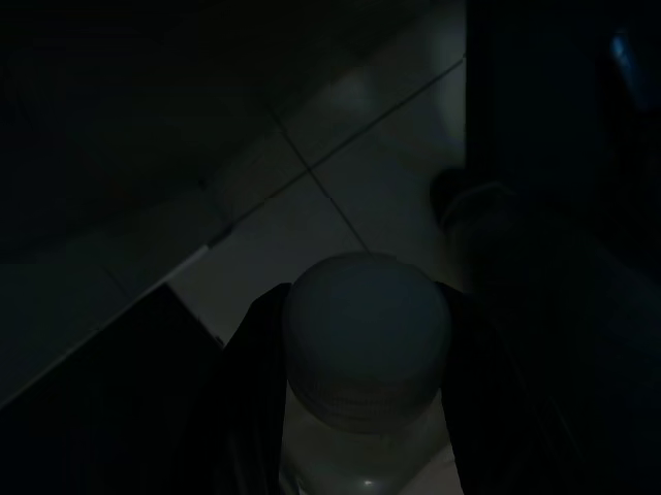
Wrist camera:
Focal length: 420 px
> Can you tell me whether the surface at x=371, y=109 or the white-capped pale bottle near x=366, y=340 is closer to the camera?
white-capped pale bottle near x=366, y=340
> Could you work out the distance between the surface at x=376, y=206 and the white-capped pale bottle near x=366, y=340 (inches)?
22.3
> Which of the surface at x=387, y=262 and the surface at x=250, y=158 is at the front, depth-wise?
surface at x=387, y=262
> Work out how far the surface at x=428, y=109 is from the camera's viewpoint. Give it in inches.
22.8
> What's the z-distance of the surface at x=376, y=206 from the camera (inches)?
25.0
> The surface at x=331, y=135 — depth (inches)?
23.8
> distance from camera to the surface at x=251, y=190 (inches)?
25.1
